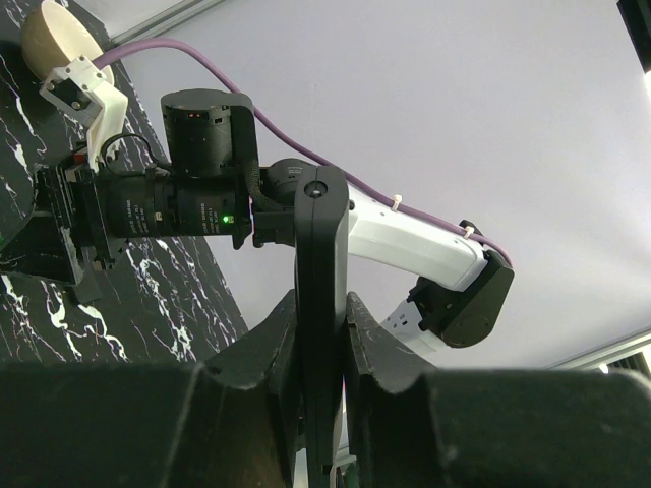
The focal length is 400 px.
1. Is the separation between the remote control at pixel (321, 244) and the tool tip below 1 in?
No.
